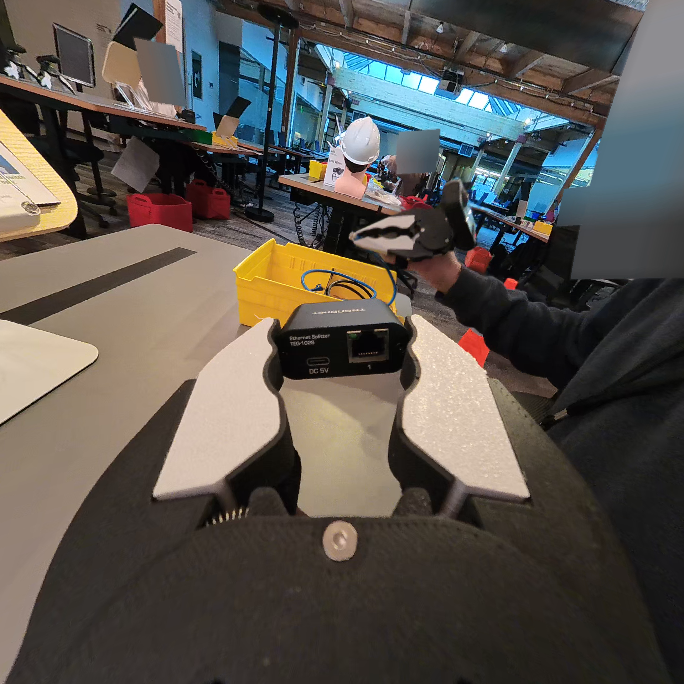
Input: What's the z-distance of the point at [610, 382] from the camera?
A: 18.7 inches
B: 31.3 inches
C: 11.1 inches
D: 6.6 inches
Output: C
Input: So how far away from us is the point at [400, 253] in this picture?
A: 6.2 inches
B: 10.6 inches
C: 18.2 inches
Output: C
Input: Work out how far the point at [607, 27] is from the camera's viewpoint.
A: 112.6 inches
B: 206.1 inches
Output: A
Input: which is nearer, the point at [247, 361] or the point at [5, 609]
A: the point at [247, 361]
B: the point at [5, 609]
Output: A
